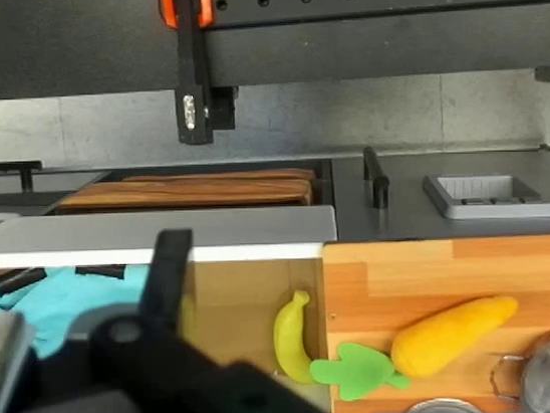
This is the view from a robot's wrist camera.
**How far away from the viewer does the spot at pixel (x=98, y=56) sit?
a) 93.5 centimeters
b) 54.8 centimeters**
b)

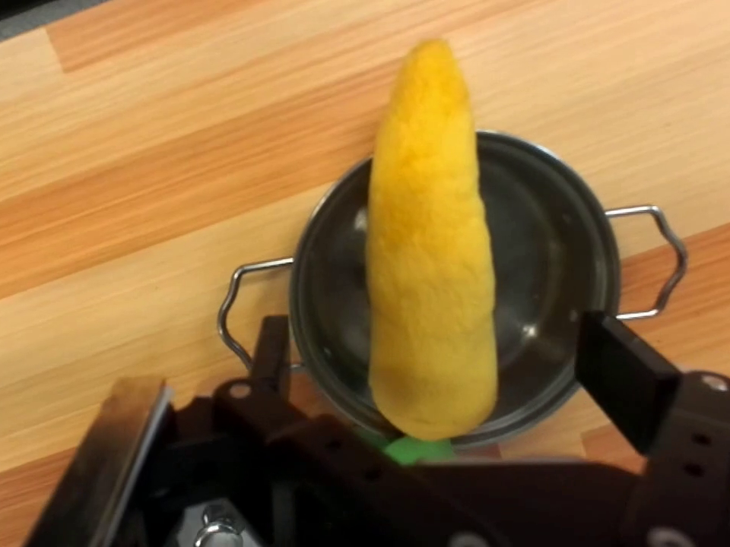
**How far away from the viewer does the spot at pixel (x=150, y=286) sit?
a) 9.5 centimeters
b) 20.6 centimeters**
b)

